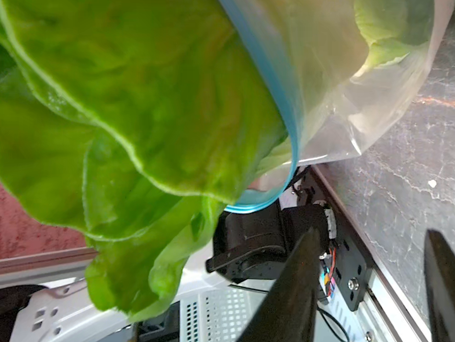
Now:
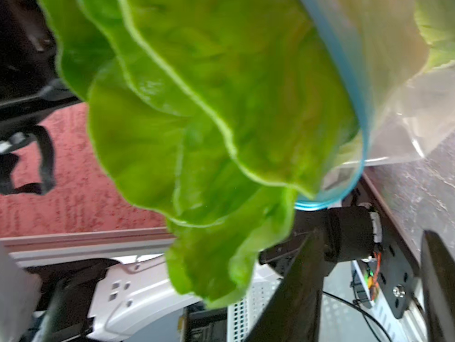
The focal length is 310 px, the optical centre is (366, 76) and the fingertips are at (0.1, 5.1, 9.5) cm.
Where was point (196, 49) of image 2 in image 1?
[93, 62]
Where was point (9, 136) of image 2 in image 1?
out of view
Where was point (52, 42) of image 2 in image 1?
out of view
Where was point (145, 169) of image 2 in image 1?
[57, 184]
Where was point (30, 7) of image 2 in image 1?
out of view
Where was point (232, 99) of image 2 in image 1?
[134, 113]
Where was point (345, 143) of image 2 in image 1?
[277, 145]
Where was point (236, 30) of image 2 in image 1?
[142, 40]
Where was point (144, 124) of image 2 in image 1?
[56, 136]
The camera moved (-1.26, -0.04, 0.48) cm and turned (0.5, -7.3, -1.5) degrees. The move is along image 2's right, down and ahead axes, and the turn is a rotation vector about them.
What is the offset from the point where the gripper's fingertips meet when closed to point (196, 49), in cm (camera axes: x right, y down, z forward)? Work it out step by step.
Match in image 1: (93, 62)
Lens distortion: small
With the camera's turn undone = (93, 62) rotated by (-0.5, 7.3, 1.5) degrees = (157, 60)
Parallax in x = 157 - 196 = -39 px
Pixels from centre = 157 - 366 = -209 px
Depth = (focal length * move right - pixels from centre * move ahead) / parallax = (310 * (-1.26) - (-209) * 0.48) / (-39) = (-390.6 - (-100.32)) / (-39) = -290.28 / (-39) = 7.4 cm
Right of the camera = (x - centre x) * depth / focal length = (196 - 366) * 7.4 / 310 = -4.1 cm
Down from the camera = (y - centre y) * depth / focal length = (49 - 76) * 7.4 / 310 = -0.6 cm
Offset = (right, down, depth) - fingertips = (-4.1, -0.6, 7.4) - (0.1, 5.1, 9.5) = (-4.2, -5.7, -2.1) cm
Between the fingers? no
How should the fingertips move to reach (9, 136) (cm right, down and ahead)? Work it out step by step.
Match in image 1: out of view, so can't triangulate
Depth by eye: about 16.1 cm
Right of the camera = (x - centre x) * depth / focal length = (9 - 366) * 16.1 / 310 = -18.5 cm
Down from the camera = (y - centre y) * depth / focal length = (136 - 76) * 16.1 / 310 = 3.1 cm
Offset = (right, down, depth) - fingertips = (-18.5, 3.1, 16.1) - (0.1, 5.1, 9.5) = (-18.6, -2.0, 6.6) cm
Between the fingers? no
